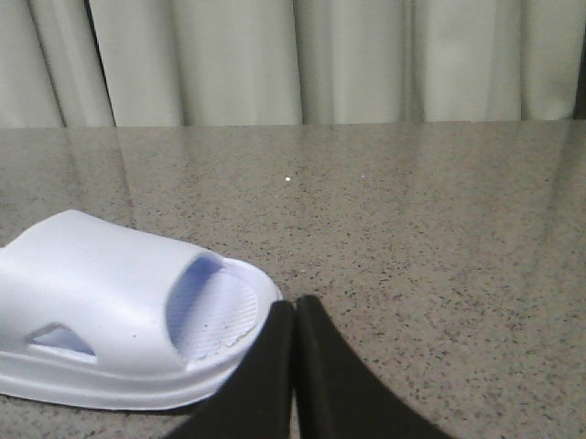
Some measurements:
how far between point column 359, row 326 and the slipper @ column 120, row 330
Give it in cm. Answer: 11.9
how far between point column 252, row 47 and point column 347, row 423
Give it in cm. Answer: 57.7
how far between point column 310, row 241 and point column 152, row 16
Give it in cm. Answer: 41.0
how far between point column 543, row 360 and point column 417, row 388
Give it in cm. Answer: 6.4
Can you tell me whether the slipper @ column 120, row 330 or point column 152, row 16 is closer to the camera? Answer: slipper @ column 120, row 330
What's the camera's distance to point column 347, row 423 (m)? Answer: 0.063
